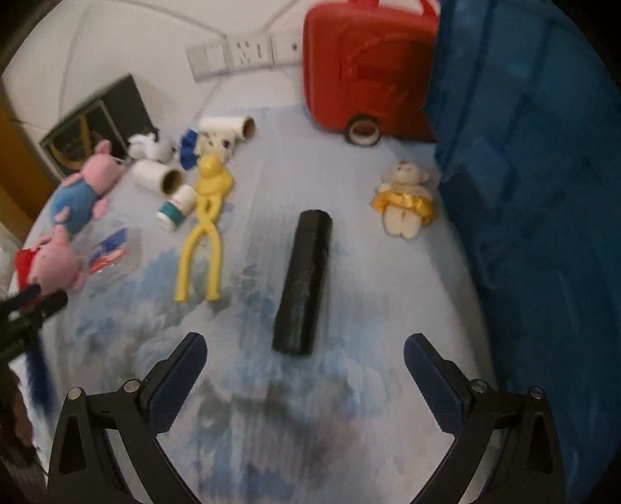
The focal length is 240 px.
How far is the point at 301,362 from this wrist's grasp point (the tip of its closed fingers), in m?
0.092

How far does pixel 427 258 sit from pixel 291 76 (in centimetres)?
41.1

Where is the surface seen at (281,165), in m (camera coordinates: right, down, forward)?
(-0.035, -0.141, 0.320)

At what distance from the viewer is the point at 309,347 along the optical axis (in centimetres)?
19.5

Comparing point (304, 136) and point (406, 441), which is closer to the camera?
point (406, 441)

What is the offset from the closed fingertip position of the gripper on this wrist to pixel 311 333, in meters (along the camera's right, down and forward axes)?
(0.003, 0.022, 0.070)

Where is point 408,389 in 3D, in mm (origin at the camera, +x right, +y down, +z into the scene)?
(96, 116, 187)

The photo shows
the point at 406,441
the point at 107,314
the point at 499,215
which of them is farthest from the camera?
the point at 107,314

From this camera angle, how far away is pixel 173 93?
348 mm

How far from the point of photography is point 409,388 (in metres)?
0.187

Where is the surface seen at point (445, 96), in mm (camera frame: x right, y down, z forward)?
(134, -162, 158)

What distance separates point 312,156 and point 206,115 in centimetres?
29.4

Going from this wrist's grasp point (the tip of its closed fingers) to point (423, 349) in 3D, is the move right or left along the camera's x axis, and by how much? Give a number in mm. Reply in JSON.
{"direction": "right", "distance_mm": 48}

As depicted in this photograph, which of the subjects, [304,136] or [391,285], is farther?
[304,136]

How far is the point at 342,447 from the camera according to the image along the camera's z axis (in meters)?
0.166

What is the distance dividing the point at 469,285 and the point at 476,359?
0.084 m

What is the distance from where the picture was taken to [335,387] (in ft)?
0.633

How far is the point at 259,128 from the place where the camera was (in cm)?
37.1

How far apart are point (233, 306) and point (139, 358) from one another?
0.424 feet

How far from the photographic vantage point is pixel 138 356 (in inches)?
8.02

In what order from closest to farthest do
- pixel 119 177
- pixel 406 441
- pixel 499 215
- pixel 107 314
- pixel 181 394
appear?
pixel 181 394
pixel 499 215
pixel 406 441
pixel 107 314
pixel 119 177

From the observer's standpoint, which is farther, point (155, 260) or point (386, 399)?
point (155, 260)

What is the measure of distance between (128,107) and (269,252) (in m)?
0.441

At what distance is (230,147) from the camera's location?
0.322 metres

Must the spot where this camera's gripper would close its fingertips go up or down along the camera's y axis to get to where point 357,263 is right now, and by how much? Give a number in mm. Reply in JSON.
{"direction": "up", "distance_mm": 38}

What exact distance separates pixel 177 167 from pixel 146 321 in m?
0.257

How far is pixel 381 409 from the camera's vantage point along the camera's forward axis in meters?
0.180
